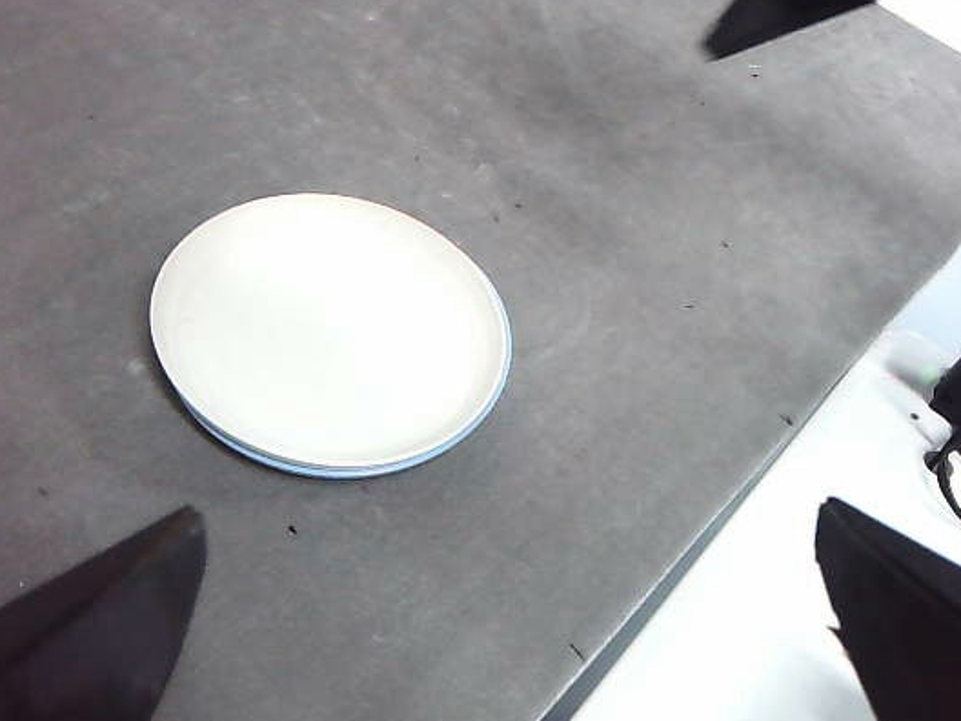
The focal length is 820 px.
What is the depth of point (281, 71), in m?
0.67
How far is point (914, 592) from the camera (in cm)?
9.5
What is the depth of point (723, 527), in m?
0.49
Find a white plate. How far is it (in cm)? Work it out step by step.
Location: (328, 328)
Edge pixels: (151, 336), (510, 336)
Span in pixels = 510 - 151 = 359 px
Actual span ≈ 21.1 cm
Distance = focal length * actual span / span in pixels = 820 * 21.1 / 359 = 48.2 cm
